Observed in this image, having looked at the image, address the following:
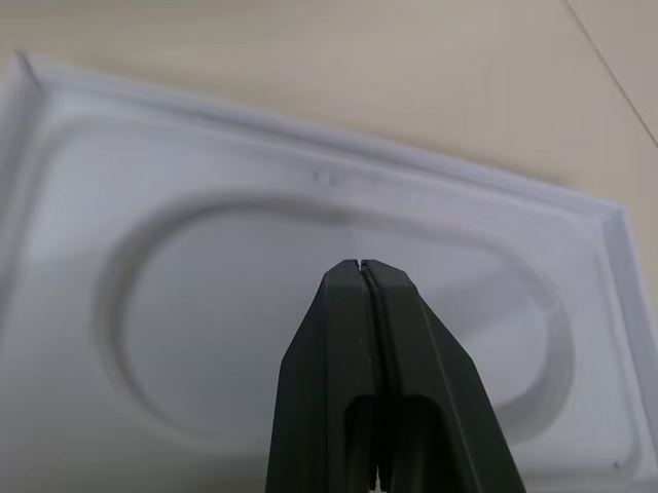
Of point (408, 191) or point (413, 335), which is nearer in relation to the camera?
point (413, 335)

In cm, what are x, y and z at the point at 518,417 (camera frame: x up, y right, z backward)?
(-4.7, 5.3, -10.9)

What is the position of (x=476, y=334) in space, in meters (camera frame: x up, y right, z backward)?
(-0.025, 0.043, -0.114)

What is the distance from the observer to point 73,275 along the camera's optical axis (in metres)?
0.089

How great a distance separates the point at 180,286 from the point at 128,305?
0.038 feet

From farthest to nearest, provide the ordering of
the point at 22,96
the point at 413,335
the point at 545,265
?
the point at 545,265
the point at 22,96
the point at 413,335

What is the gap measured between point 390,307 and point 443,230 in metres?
0.059

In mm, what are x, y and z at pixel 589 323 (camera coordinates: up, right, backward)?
(-25, 87, -132)

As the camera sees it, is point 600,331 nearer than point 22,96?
No

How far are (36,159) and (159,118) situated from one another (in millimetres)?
29

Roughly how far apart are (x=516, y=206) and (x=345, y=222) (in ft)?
0.200

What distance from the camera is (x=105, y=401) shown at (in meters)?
0.082

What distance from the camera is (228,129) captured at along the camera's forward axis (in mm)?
104

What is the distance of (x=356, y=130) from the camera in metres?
0.116

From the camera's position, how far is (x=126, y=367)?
84 millimetres

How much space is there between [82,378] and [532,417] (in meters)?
0.113

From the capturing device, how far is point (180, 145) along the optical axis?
0.100 m

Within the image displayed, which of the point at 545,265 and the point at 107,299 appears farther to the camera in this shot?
the point at 545,265

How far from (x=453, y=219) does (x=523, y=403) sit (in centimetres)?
5.6

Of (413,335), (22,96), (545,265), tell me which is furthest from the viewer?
(545,265)

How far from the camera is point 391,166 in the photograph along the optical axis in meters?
0.116

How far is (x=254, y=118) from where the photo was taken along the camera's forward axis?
105mm

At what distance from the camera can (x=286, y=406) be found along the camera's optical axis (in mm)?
61
